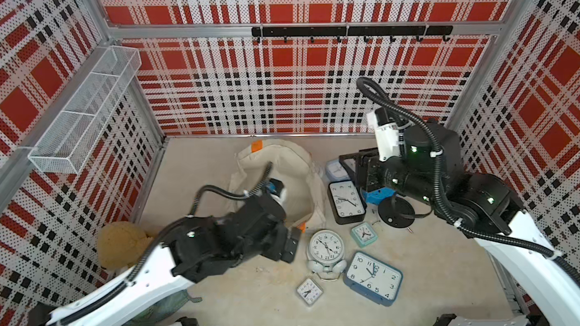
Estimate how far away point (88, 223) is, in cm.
84.6
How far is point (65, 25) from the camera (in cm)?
76.3
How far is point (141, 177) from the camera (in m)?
1.148
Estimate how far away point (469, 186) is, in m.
0.419
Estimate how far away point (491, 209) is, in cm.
39.2
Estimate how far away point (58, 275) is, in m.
0.729
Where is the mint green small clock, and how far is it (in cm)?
(364, 234), 93.2 cm
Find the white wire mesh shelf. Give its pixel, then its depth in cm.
(66, 146), 69.4 cm
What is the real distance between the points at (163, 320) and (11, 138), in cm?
55.0
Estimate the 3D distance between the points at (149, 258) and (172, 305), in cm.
48.5
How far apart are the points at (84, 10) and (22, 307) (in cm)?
75.7
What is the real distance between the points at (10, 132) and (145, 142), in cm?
56.7
